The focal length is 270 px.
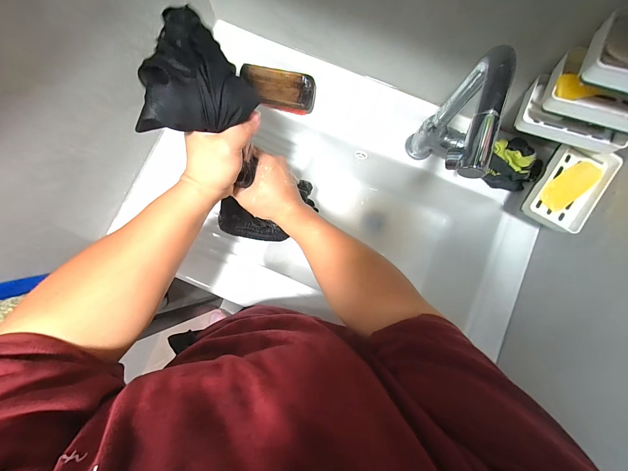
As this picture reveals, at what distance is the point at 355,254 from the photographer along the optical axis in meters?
0.322

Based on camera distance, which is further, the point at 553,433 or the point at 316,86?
the point at 316,86

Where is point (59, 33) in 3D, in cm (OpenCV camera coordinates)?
(-28.1, -22.3, 30.0)

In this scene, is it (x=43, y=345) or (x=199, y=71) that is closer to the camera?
(x=43, y=345)

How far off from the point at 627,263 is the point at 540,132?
19.2 centimetres

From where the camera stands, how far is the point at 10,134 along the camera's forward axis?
0.964ft

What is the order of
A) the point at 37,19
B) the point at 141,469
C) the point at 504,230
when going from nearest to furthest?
the point at 141,469, the point at 37,19, the point at 504,230

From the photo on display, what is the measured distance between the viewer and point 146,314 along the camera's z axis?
0.257 m

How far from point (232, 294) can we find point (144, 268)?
0.231m

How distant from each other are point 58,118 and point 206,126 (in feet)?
0.734

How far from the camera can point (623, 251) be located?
0.333 meters

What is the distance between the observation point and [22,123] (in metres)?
0.300

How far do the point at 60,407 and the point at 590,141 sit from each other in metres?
0.603

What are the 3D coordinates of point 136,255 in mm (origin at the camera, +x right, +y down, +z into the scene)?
(-162, 18, 248)

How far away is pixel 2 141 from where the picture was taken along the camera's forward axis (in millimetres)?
290

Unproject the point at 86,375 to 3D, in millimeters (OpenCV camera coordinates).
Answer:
(-168, 103, 200)

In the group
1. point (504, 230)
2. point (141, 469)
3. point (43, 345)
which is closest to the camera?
point (141, 469)

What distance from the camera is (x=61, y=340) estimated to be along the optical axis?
8.23 inches

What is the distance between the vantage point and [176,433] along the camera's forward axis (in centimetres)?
16.3

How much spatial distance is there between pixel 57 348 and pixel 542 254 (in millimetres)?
621

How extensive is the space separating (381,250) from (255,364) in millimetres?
481

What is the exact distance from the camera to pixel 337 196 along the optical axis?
63.1cm

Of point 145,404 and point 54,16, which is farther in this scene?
point 54,16
